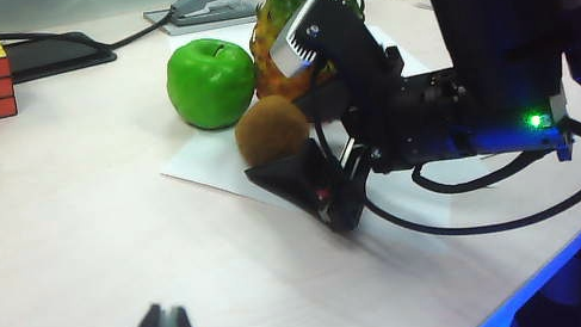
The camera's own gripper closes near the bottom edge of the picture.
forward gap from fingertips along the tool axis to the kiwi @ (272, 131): 27.6 cm
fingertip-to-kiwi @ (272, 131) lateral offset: 4.6 cm to the right
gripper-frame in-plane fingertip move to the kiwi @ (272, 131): 4.6 cm to the right, 13.8 cm down
